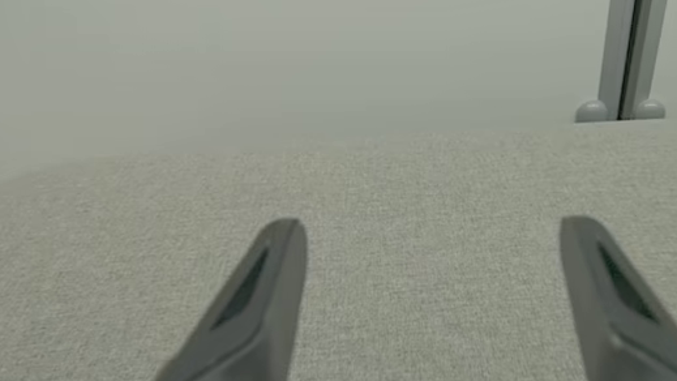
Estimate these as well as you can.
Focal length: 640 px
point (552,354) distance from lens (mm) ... 253
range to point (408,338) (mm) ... 273
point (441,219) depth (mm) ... 348
